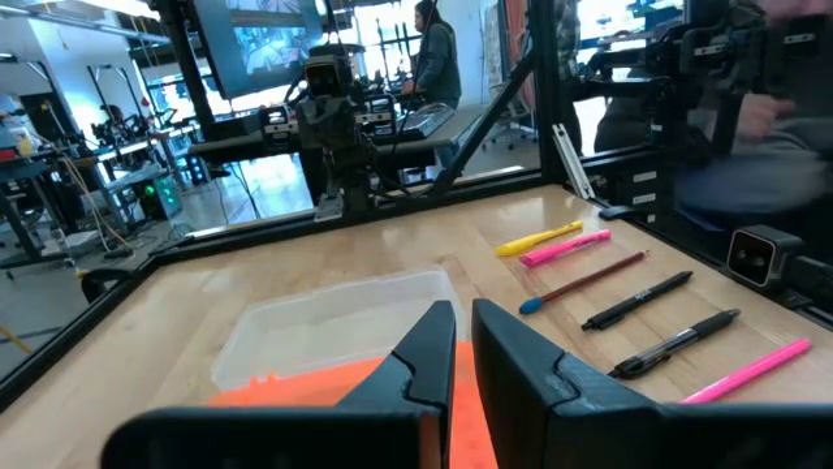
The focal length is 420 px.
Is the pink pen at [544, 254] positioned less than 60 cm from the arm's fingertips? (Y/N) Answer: Y.
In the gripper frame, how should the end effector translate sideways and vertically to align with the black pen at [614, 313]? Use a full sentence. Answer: The alignment correction needed for the black pen at [614, 313] in the gripper's frame is 16.6 cm to the right and 13.8 cm down.
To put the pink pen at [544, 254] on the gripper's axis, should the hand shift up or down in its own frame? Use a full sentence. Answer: In the gripper's own frame, pointing straight at the pink pen at [544, 254] requires the gripper to move down.
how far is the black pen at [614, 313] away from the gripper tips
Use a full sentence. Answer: The Euclidean distance from the gripper fingertips to the black pen at [614, 313] is 32.2 cm.
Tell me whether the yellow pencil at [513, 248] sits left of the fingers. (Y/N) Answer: N.
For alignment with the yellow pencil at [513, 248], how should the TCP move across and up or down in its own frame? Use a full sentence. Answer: Aligning the claw with the yellow pencil at [513, 248] in the end effector's frame takes 10.8 cm to the right and 14.1 cm down.
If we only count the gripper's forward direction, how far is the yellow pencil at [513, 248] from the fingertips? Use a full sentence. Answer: The remaining forward travel before the fingers are even with the yellow pencil at [513, 248] is 40.9 cm.
